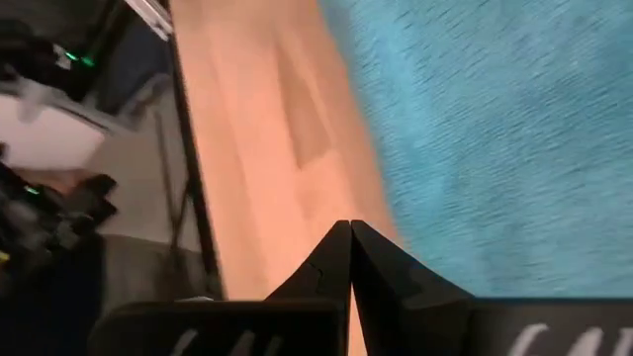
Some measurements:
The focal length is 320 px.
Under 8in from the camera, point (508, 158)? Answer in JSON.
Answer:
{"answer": true}
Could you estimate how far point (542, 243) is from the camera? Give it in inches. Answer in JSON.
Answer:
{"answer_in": 5.0}
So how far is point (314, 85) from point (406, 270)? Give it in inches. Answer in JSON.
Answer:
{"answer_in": 6.7}
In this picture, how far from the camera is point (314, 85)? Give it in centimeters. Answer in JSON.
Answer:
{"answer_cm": 21.5}
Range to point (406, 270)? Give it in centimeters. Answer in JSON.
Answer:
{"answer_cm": 6.9}
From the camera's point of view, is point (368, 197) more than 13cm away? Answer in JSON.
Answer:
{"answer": true}
